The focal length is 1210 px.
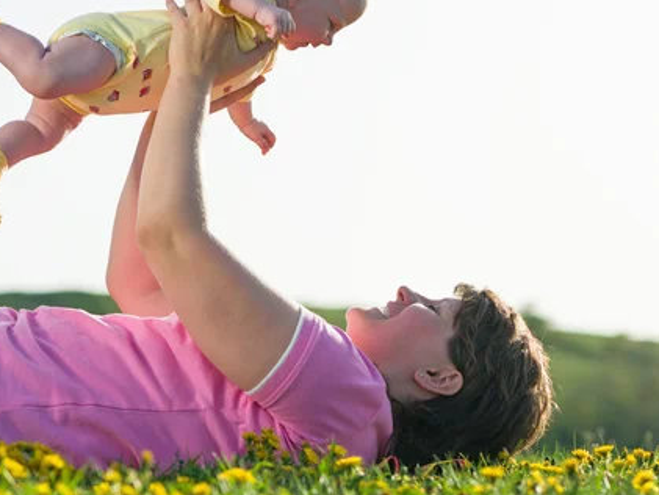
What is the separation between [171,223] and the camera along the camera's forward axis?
132 inches

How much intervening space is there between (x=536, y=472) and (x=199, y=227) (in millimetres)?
1262

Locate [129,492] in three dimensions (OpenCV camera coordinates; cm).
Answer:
(-44, 54, 267)

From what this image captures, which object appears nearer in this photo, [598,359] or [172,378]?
[172,378]

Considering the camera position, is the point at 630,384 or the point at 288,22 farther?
the point at 630,384

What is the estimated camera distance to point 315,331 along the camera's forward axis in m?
3.57

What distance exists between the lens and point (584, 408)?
13.9m

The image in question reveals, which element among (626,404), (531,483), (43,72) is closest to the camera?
(531,483)

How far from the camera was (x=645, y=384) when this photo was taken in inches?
579

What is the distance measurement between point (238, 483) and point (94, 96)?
1.87 meters

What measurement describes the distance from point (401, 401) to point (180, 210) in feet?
3.73

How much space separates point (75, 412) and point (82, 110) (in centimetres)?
138

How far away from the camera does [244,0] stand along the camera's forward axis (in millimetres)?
3867

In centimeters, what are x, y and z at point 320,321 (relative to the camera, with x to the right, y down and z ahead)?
(-3, 22, 364)

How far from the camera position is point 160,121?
3506mm

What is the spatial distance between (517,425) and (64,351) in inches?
62.4

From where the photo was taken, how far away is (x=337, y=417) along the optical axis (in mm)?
3709

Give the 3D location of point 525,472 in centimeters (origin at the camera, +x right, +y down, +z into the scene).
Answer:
(61, 70, 381)

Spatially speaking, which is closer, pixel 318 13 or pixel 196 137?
pixel 196 137

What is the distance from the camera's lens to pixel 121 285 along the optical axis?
15.0 ft

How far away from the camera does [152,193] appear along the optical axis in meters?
3.41

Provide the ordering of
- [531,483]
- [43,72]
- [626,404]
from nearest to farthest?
[531,483] < [43,72] < [626,404]

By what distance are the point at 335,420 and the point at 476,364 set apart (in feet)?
2.07
